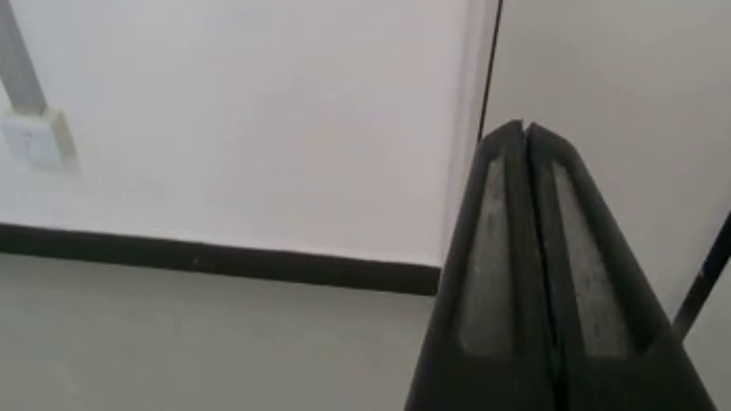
nearer to lens (pixel column 158, row 238 / pixel column 415, row 166): Pixel column 415, row 166.
estimated depth of pixel column 244, row 177: 102 centimetres.
pixel column 313, row 347 distance to camera: 109 centimetres.
more distant of pixel column 84, row 252 / pixel column 158, row 74: Pixel column 84, row 252.
depth to pixel column 105, row 202: 110 centimetres.
spatial distance pixel column 105, row 202 to pixel column 84, row 252: 13 centimetres.
